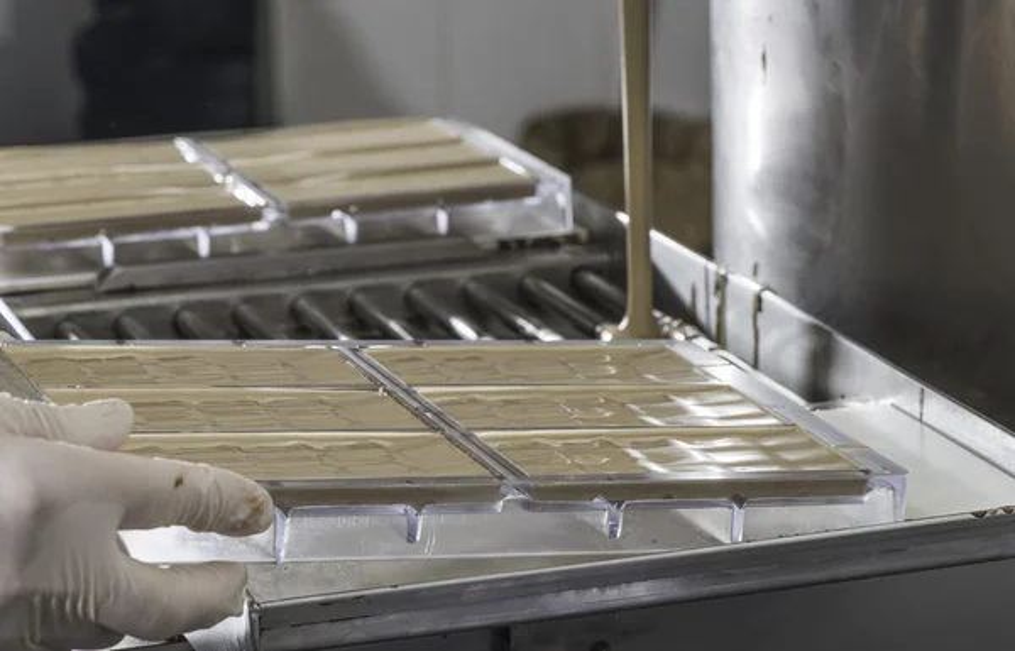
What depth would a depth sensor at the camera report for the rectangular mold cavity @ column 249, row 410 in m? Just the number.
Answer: 0.871
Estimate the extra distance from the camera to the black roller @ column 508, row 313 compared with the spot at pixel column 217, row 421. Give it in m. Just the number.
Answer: 0.208
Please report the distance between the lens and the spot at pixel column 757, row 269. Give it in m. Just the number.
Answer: 1.030
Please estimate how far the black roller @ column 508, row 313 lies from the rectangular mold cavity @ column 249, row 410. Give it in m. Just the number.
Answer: 0.215
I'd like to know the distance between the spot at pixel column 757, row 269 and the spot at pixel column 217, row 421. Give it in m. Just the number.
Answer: 0.260
